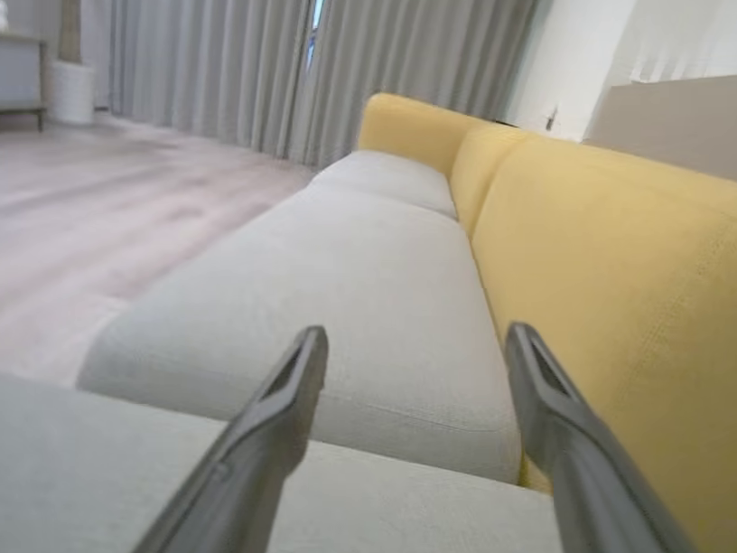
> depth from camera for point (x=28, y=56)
around 240 centimeters
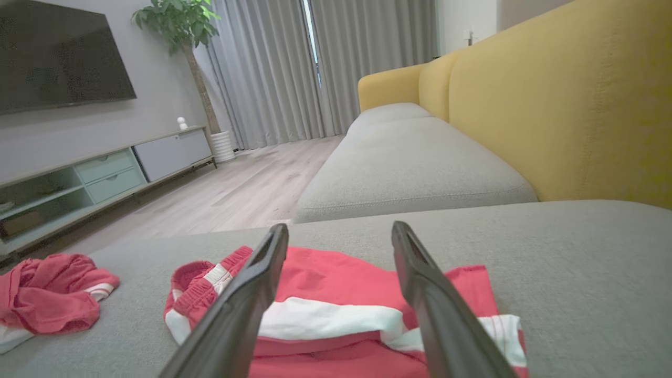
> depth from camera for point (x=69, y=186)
around 167 centimeters
